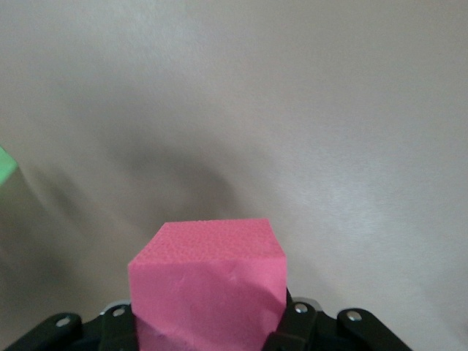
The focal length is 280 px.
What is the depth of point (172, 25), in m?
0.253
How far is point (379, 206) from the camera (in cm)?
24.3
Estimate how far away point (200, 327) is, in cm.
10.8
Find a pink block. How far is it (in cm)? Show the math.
Location: (208, 278)
Edge pixels: (130, 284), (285, 284)
Apparent span = 285 - 130 = 155 px
Real span: about 5.9 cm
Depth = focal length * real span / apparent span = 280 * 5.9 / 155 = 10.7 cm
